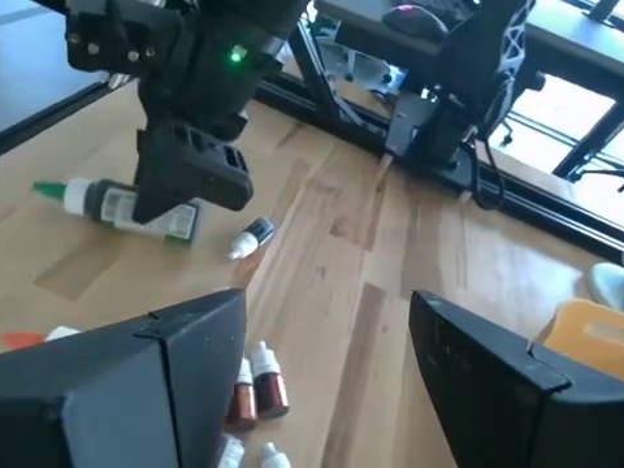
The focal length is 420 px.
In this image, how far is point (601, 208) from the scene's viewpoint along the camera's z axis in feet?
2.025

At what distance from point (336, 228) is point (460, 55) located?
23.3cm

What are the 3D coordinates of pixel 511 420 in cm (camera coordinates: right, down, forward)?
(3.1, 2.9, 6.7)

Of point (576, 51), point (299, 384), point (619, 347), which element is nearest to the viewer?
point (299, 384)

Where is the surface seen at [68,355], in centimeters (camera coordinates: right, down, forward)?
(-3.2, 1.6, 5.4)

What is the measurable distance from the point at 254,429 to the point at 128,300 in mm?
118

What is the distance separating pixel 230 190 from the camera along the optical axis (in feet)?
0.725

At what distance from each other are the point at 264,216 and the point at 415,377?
7.28 inches

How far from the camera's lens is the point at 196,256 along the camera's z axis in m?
0.324

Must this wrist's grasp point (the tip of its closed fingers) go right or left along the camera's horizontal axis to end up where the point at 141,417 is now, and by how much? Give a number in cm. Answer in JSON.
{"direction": "left", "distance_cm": 2.6}

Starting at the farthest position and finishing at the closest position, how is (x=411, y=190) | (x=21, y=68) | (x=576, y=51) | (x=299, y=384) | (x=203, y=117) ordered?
(x=21, y=68) > (x=576, y=51) > (x=411, y=190) > (x=299, y=384) > (x=203, y=117)

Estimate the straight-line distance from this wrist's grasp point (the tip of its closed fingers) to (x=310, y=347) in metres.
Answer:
0.202

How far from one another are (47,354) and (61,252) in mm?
268

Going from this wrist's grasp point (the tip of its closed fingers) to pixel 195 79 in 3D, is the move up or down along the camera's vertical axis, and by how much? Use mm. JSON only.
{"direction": "up", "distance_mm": 110}

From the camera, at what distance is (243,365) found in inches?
10.19

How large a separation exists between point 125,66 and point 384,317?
10.16 inches

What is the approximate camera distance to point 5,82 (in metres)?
1.741

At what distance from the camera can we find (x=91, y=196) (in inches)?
11.80

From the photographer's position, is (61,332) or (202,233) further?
(202,233)

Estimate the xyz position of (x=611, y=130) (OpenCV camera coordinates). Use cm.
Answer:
(167.0, -57.7, 239.9)

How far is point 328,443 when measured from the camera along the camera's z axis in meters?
0.258

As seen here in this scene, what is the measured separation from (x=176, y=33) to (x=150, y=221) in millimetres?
132

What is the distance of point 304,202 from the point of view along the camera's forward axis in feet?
1.372

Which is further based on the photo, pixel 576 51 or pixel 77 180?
pixel 576 51

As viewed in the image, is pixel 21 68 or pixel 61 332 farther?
pixel 21 68

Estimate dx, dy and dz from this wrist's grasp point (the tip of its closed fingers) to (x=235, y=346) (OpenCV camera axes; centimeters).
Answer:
(-2.3, 0.6, -1.7)

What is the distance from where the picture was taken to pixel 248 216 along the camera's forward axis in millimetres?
376
